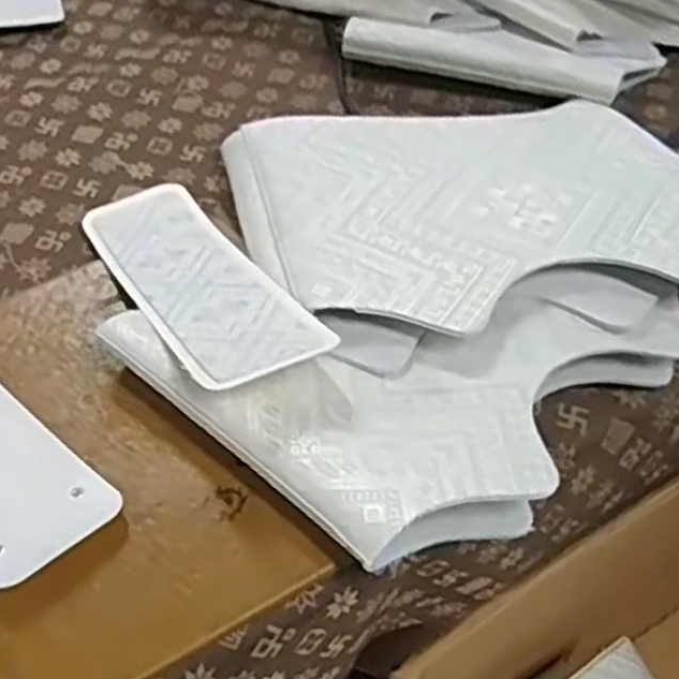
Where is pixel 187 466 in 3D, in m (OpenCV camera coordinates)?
(-0.091, 0.076, 0.502)

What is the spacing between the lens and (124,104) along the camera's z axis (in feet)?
2.555

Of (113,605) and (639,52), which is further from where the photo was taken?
(639,52)

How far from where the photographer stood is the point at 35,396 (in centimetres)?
54.0

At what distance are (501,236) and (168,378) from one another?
24.5cm

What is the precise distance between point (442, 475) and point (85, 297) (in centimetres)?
29.0

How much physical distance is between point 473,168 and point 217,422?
289 mm

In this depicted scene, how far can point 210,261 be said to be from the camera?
0.600 meters

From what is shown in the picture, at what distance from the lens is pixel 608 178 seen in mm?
649

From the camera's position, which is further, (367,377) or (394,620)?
(394,620)

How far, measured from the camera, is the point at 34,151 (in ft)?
2.392

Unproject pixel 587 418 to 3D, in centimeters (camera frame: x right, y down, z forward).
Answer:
(15.5, 5.2, 55.2)

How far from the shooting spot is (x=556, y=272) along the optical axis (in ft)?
1.935

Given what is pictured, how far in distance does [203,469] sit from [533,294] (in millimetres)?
244

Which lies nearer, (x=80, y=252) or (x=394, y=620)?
(x=394, y=620)

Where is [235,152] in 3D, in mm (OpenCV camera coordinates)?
(-84, -143, 696)

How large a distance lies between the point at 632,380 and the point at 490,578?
6.27 inches

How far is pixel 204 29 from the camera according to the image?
87.1 centimetres

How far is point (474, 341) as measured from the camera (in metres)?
0.556

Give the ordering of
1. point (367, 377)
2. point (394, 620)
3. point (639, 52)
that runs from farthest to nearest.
point (639, 52) > point (394, 620) > point (367, 377)

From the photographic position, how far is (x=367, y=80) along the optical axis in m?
0.809

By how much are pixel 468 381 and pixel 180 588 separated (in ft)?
0.696

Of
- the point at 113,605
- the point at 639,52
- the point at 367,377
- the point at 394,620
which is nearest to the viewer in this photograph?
the point at 113,605
